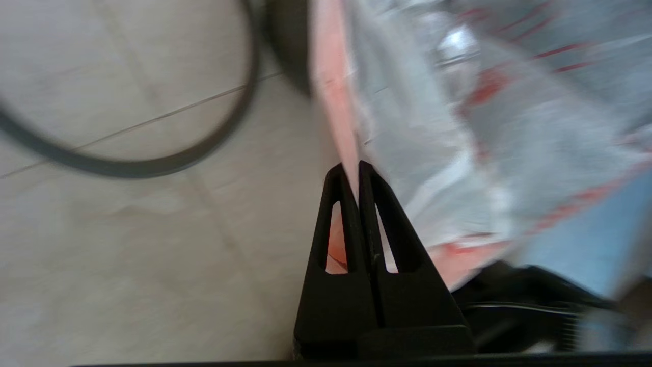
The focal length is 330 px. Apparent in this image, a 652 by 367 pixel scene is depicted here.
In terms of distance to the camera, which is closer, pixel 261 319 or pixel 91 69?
pixel 91 69

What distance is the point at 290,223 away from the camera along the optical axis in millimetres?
439

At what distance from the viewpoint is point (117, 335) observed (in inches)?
16.09

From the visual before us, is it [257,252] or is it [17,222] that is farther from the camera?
[257,252]

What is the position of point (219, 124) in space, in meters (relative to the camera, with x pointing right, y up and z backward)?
(-0.116, 0.067, -0.356)

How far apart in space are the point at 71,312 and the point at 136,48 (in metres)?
0.301

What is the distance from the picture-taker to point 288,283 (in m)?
0.481

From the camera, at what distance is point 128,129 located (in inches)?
12.74

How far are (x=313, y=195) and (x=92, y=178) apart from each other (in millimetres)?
243

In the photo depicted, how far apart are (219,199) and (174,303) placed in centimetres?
15.5

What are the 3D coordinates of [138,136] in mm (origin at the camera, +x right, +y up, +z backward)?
(-189, 50, -329)

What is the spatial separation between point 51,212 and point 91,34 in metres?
0.172

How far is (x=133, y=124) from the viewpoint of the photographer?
0.324m

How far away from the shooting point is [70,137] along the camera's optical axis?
0.306m

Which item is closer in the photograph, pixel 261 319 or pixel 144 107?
pixel 144 107

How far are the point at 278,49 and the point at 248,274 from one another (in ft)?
0.936

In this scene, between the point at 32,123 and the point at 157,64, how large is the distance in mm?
118

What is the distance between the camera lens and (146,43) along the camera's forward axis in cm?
30.1

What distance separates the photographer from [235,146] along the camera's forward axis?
0.369 meters

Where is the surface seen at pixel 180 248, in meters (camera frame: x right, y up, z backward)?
(-0.173, -0.074, -0.389)

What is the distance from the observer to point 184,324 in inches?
17.33
